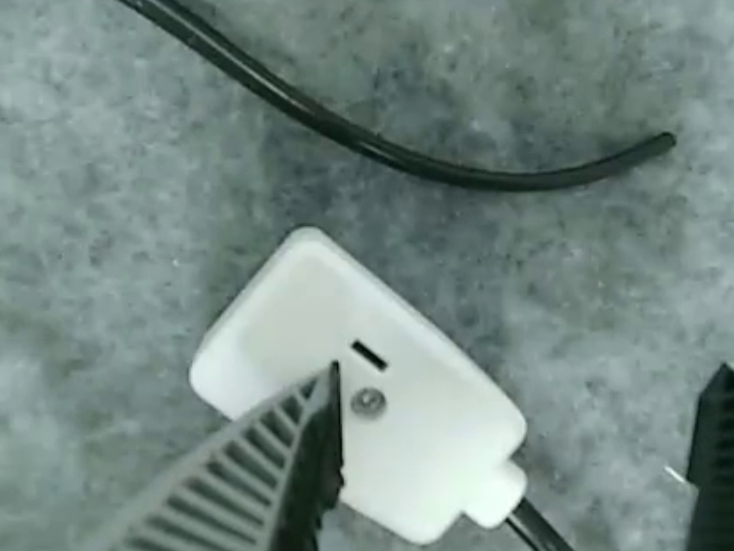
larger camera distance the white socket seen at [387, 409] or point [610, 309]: Point [610, 309].
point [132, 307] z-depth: 13.5 cm.
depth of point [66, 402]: 13.6 cm.
